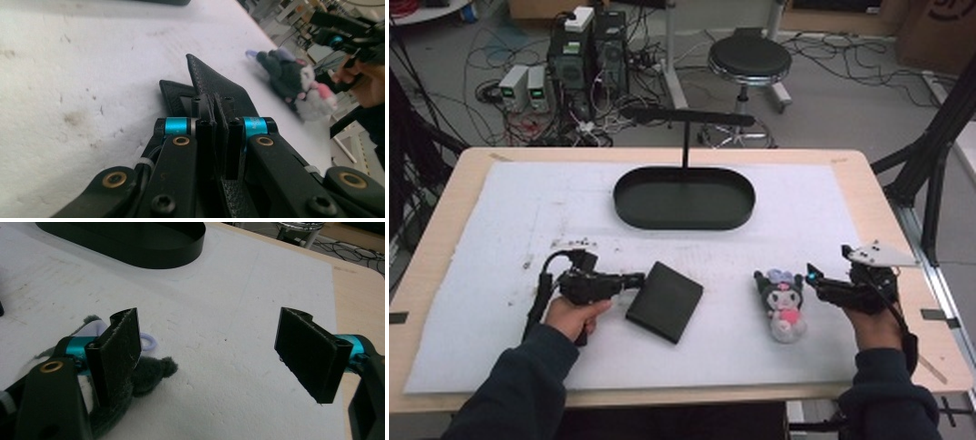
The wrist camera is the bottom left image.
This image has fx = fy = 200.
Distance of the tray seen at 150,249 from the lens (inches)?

9.9in

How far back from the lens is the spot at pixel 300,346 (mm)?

88mm

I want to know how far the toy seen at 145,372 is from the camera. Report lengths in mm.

141mm

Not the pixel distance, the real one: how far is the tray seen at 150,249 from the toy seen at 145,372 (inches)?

6.9in

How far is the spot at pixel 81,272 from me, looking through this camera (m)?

0.250m

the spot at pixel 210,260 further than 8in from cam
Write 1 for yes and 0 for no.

1

